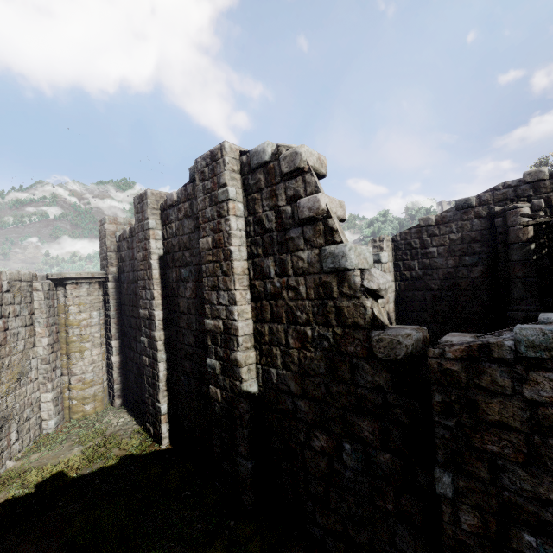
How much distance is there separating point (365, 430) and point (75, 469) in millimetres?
8890

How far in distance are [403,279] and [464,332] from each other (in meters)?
3.20

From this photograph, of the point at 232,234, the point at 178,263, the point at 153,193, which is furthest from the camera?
the point at 153,193

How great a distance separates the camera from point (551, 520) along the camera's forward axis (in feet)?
8.91

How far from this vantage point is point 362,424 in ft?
14.8

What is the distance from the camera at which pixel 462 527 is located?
324 centimetres

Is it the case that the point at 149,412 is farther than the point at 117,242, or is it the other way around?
the point at 117,242

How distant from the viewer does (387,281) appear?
444 centimetres

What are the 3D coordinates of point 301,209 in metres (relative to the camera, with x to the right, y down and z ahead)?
(0.46, -1.25, 5.14)

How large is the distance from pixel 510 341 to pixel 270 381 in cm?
427

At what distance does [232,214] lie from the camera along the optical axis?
20.0ft

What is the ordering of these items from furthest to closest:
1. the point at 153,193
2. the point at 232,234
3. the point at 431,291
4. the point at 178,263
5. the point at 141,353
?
the point at 431,291 > the point at 141,353 > the point at 153,193 > the point at 178,263 > the point at 232,234

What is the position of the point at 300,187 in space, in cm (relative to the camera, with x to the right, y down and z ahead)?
(45, -169, 522)

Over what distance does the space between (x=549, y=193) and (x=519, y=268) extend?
2.77 metres

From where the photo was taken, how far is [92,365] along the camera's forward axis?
476 inches

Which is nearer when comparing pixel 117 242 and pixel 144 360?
pixel 144 360

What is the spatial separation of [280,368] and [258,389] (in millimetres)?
919

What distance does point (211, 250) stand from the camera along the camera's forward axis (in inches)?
260

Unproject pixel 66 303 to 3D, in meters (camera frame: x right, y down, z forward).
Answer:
(-8.88, 1.15, 11.67)

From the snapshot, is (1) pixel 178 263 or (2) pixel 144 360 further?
(2) pixel 144 360

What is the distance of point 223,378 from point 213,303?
1.74m

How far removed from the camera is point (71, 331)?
11.6 metres

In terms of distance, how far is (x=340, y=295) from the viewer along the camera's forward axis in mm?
4715
